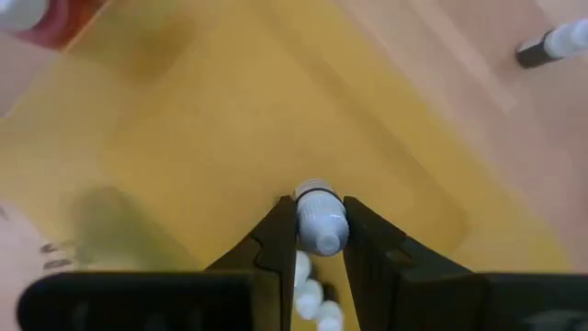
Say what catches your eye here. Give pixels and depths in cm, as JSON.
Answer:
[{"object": "tiny pale food coloring bottle", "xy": [320, 222], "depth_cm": 8.7}]

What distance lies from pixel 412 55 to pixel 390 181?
8.6cm

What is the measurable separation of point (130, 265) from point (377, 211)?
0.18 m

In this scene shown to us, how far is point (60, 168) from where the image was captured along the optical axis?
0.706 feet

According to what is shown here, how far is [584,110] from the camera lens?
0.20 metres

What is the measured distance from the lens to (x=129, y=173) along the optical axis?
21.3 centimetres

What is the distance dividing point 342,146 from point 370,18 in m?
0.09

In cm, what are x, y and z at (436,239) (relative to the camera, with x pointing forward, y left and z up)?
(20.7, -10.1, -5.2)

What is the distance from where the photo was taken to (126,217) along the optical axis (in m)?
0.22

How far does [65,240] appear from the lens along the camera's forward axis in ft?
0.72

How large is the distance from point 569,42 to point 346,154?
13.8 cm

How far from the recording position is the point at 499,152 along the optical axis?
0.20 metres

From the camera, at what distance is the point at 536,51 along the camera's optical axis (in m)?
0.18

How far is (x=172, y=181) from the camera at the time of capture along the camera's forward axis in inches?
8.35

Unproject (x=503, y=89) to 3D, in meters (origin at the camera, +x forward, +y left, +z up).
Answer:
(0.196, -0.140, 0.051)
